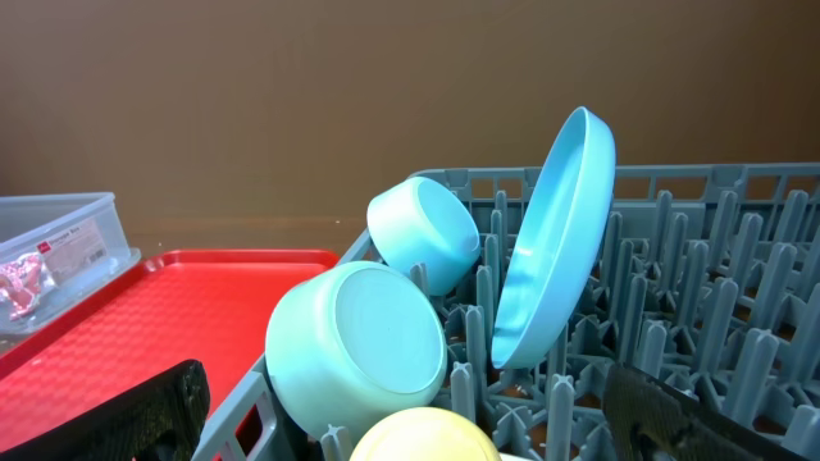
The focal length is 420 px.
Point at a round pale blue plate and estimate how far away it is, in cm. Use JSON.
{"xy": [531, 322], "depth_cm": 21.9}
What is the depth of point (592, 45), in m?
0.50
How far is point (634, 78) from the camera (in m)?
0.51
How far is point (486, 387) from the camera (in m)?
0.29
